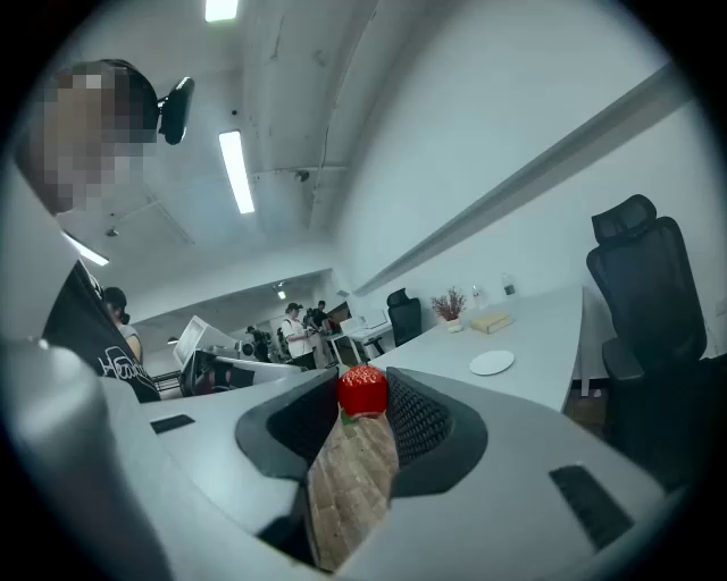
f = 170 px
farther from lens, pixel x=357, y=222 or the plate seen at x=493, y=361 = Pixel x=357, y=222
distance from the red strawberry seen at x=361, y=390 to pixel x=255, y=379 = 0.4 feet
camera depth of the red strawberry seen at x=361, y=390 = 0.3 feet
estimated depth of pixel x=255, y=379 = 0.4 feet
pixel x=334, y=161 z distance from camera = 6.6 feet
pixel x=348, y=171 → the plate seen at x=493, y=361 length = 8.8 feet
pixel x=212, y=318 camera depth = 12.9 feet
